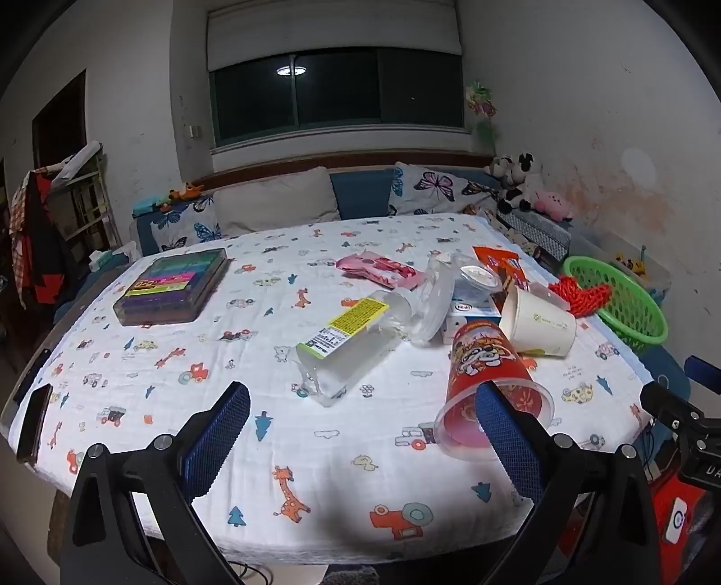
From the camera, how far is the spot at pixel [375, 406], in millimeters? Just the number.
247
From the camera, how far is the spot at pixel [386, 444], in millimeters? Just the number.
214
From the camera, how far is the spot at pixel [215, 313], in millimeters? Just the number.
397
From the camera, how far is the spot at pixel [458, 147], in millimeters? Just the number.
1884
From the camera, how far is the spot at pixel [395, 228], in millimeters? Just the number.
643
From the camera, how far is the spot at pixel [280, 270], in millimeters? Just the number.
496
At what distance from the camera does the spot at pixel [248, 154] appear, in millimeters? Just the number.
1760
